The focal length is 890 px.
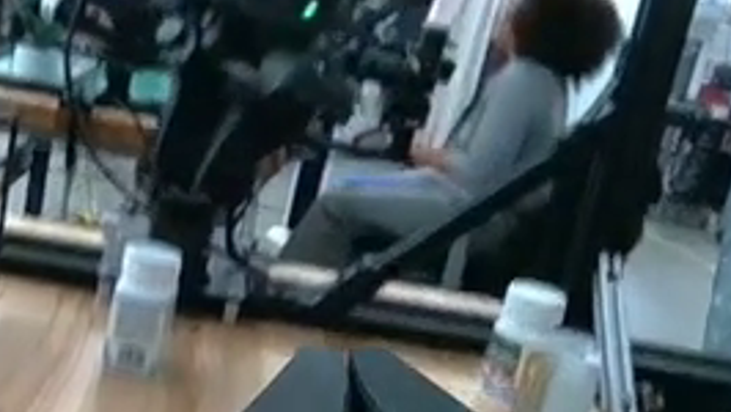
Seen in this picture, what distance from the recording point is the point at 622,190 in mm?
798

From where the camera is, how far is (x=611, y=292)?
79.7 cm

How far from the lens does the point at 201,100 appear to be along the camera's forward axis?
0.686 meters

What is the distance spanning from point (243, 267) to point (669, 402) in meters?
0.414

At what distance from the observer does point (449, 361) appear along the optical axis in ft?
2.560

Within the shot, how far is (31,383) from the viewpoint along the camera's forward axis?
56.2 cm

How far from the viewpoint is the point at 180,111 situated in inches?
27.37

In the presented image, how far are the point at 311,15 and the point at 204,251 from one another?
10.06 inches

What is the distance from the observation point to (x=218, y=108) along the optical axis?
0.694 metres

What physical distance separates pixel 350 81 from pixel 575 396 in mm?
295

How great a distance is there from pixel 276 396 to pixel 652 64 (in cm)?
74.4

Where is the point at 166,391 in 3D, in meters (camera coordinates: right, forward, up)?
(-0.138, 0.602, -0.128)

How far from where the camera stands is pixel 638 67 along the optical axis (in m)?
0.775

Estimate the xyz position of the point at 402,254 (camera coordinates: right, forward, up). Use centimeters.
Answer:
(3.1, 80.3, -4.3)

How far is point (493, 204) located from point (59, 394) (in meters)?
0.400

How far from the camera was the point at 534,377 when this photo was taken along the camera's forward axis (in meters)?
0.688

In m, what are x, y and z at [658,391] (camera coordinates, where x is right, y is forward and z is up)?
(0.268, 0.848, -0.172)
